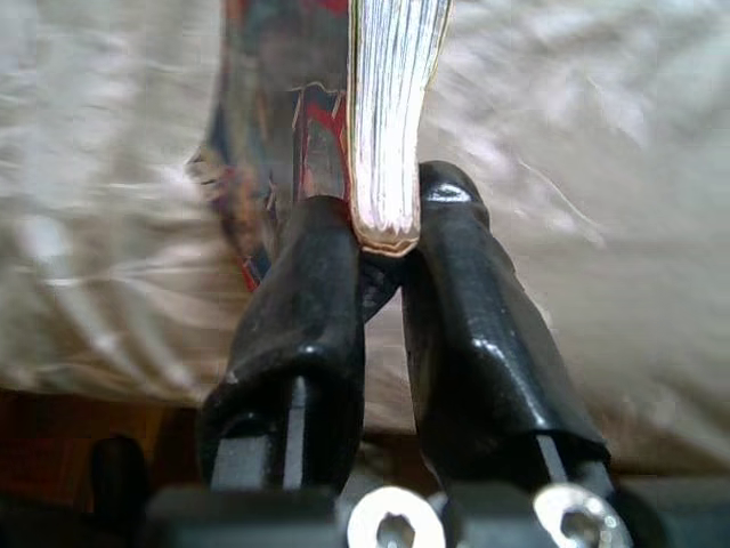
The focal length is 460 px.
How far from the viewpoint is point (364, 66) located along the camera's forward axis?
0.233 ft

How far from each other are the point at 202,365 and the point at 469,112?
25.7 cm

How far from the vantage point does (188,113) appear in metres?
0.306

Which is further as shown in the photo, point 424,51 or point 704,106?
point 704,106

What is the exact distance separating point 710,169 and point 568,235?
0.377ft

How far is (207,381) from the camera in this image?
32.1 cm

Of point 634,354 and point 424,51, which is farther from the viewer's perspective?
point 634,354

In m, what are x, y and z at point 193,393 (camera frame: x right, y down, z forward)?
(-0.117, 0.086, 0.319)

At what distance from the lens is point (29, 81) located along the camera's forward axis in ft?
0.992

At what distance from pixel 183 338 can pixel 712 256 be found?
0.367 meters

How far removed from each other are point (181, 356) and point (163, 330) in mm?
23

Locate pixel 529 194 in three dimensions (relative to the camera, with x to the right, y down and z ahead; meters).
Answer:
(0.116, -0.052, 0.311)

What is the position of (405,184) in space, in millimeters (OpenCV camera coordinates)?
(7, -14, 72)

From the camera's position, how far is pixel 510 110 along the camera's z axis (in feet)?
1.047

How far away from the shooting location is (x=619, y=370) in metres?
0.307

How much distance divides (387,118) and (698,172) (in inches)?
13.43

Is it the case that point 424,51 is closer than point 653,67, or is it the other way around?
point 424,51

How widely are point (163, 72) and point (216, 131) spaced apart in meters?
0.058

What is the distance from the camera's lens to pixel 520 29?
1.074 ft

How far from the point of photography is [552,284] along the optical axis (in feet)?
1.003

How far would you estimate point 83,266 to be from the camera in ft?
0.958
